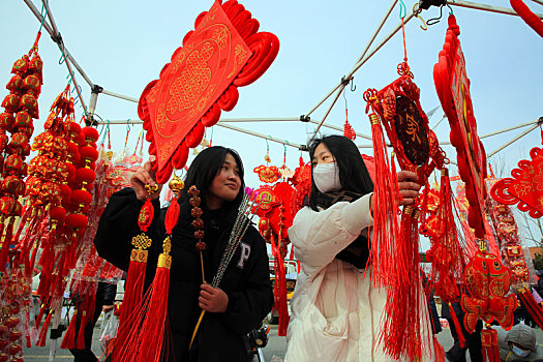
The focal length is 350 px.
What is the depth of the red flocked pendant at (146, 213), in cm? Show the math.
Edge pixels: (150, 199), (141, 231)
Physical size ≈ 11.5 cm
Apparent size = √((150 − 141)² + (231 − 199)²) = 33 px
Depth = focal length × physical size ÷ apparent size = 350 × 11.5 ÷ 33 = 122.0 cm
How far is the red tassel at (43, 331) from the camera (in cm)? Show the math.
Edge pixels: (48, 313), (40, 346)
Physical size ≈ 25.4 cm
Apparent size = √((48 − 40)² + (346 − 313)²) = 34 px
Depth = focal length × physical size ÷ apparent size = 350 × 25.4 ÷ 34 = 261.5 cm
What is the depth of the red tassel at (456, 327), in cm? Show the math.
Edge pixels: (450, 303), (464, 347)
Physical size ≈ 32.5 cm
Apparent size = √((464 − 450)² + (347 − 303)²) = 46 px
Depth = focal length × physical size ÷ apparent size = 350 × 32.5 ÷ 46 = 247.3 cm
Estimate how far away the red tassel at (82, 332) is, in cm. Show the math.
Edge pixels: (81, 311), (81, 349)
Physical size ≈ 28.0 cm
Apparent size = 349 − 311 = 38 px
Depth = focal length × physical size ÷ apparent size = 350 × 28.0 ÷ 38 = 257.9 cm
